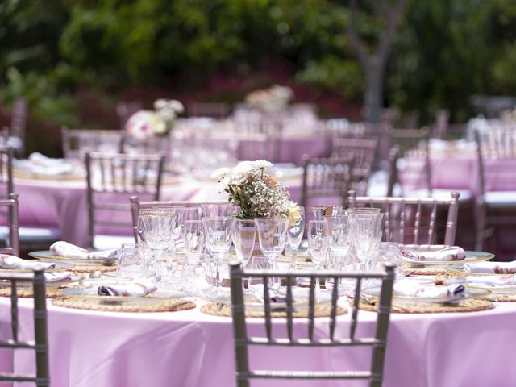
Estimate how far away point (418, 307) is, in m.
5.827
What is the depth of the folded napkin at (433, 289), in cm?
602.1
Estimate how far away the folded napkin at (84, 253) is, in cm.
724.7
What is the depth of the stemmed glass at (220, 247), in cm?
633.1
